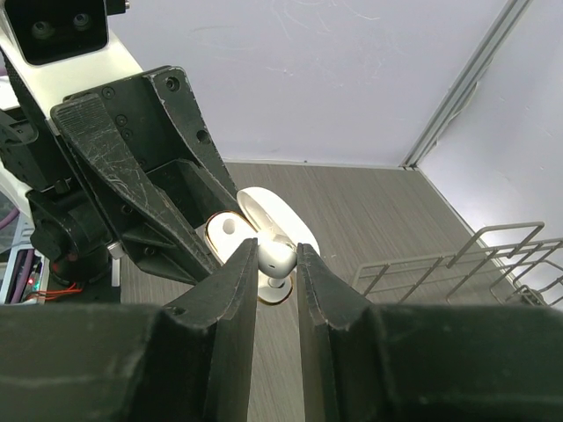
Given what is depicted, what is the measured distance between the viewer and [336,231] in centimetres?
63.3

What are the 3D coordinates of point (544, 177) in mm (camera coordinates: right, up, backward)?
(499, 64, -651)

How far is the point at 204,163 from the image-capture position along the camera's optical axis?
0.19 meters

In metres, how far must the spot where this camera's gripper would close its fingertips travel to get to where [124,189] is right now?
0.08

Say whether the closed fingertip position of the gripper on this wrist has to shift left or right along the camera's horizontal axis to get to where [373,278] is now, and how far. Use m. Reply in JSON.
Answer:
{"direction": "right", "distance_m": 0.154}

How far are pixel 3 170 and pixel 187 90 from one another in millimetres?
269

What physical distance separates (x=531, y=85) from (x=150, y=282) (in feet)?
2.54

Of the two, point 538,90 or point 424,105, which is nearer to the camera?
point 538,90

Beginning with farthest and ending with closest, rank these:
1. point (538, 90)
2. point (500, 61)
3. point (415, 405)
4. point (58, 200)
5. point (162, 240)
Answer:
point (500, 61), point (538, 90), point (58, 200), point (162, 240), point (415, 405)

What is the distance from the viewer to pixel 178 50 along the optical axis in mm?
575

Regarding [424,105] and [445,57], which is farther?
[424,105]

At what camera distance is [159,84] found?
0.18 metres

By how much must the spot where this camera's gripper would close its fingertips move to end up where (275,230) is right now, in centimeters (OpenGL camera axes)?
(-0.1, 0.9, -1.2)

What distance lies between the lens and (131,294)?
1.441 feet

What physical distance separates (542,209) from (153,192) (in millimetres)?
743

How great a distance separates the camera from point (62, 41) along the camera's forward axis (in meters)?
0.17

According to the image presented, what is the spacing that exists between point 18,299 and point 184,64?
0.43 m

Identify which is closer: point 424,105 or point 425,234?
point 425,234

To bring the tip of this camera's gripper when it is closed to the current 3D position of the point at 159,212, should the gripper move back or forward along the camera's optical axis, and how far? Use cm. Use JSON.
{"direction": "forward", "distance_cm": 1.9}

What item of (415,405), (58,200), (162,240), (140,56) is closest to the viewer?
(415,405)

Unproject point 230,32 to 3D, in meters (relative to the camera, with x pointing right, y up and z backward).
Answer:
(-0.087, 0.301, -0.576)

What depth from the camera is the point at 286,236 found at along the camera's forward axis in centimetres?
15.8

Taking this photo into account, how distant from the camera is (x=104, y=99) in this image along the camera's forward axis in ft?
0.58

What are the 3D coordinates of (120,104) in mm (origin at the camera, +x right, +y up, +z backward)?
(-86, 57, -182)

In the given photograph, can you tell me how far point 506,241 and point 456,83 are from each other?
0.37 m

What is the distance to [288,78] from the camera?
0.67 meters

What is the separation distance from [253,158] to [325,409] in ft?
2.47
